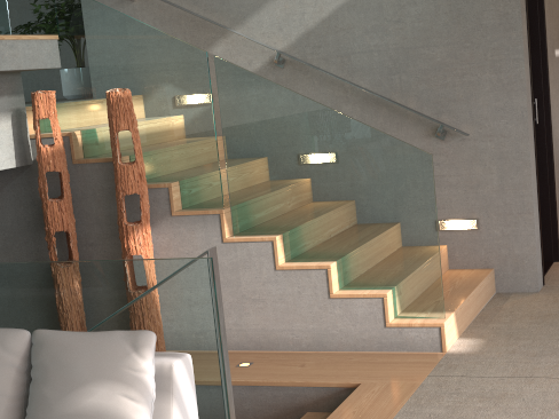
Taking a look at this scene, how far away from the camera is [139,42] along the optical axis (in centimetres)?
617

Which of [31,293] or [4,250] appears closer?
[31,293]

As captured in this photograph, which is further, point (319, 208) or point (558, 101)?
point (558, 101)

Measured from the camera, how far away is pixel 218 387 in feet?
12.6

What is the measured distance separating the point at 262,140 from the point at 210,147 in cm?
35

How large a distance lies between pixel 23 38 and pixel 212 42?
5.83ft

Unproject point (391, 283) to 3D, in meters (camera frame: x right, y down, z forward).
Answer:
(0.64, 0.42, 5.78)

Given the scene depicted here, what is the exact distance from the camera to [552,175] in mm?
7585

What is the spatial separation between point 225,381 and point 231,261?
88.5 inches

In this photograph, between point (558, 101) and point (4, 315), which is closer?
point (4, 315)

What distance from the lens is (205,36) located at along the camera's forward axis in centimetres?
745

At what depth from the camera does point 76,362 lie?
3.26 metres

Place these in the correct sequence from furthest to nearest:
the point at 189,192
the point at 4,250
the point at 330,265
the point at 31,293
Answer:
the point at 4,250, the point at 189,192, the point at 330,265, the point at 31,293

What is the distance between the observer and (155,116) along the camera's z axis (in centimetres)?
620

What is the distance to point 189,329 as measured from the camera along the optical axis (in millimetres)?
3863

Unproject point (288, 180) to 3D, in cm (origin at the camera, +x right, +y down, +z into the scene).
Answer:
(5, -17, 593)

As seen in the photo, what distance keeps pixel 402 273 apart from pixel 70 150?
86.6 inches

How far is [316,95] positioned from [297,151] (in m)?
1.40

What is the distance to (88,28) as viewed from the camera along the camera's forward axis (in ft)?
20.6

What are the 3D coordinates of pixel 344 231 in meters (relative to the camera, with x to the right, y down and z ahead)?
(0.38, 0.13, 5.84)

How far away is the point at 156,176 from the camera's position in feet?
20.6

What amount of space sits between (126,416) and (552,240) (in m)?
5.19

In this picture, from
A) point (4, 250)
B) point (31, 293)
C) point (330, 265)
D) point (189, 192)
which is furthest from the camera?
point (4, 250)
